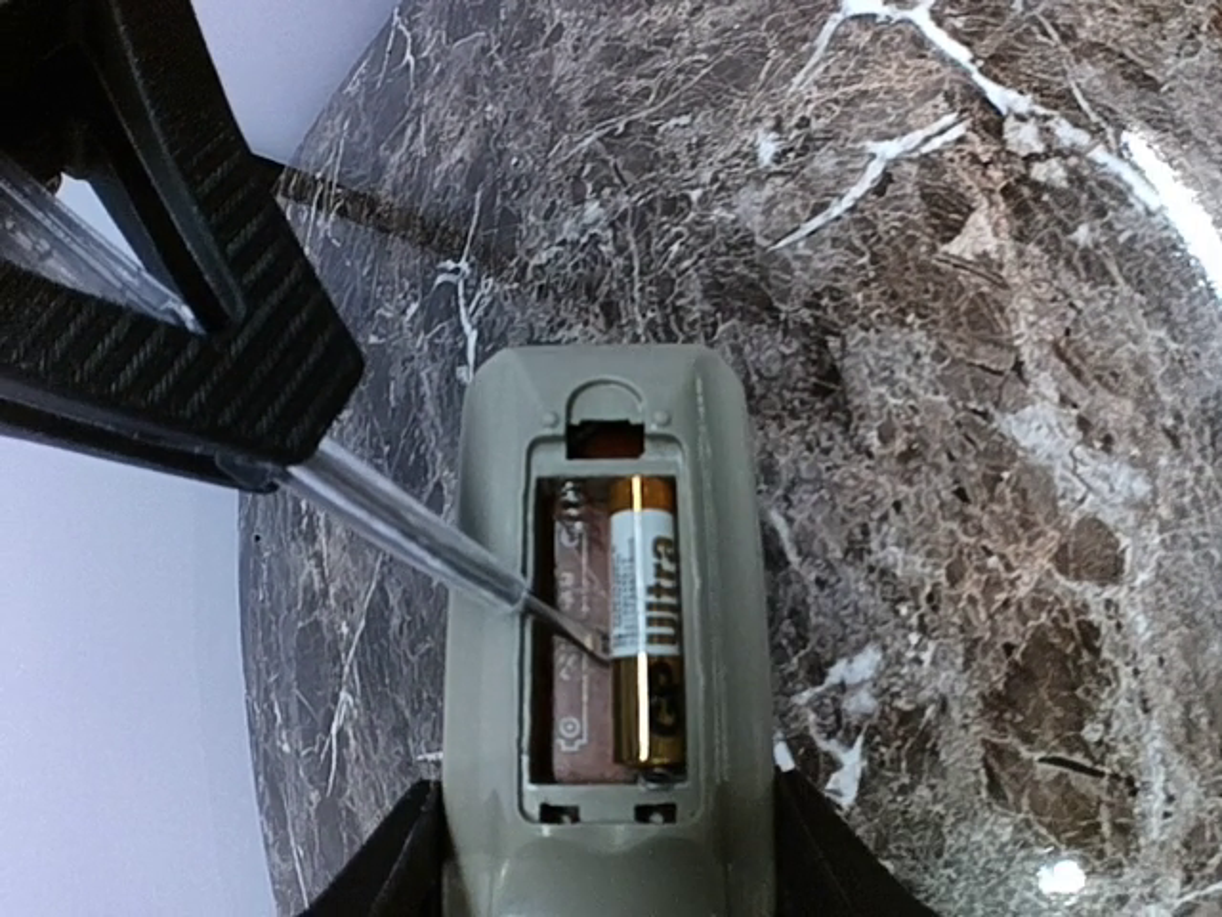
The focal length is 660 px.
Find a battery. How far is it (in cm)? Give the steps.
Position in the image: (646, 610)
Endpoints: (640, 476), (652, 777)
Size in pixels = √((652 - 640)² + (777 - 476)²) = 301 px
Actual size ≈ 4.4 cm
Depth = focal length × actual size / size in pixels = 660 × 4.4 / 301 = 9.6 cm
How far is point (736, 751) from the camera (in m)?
0.082
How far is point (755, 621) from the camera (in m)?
0.092
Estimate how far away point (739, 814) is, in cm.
7.9
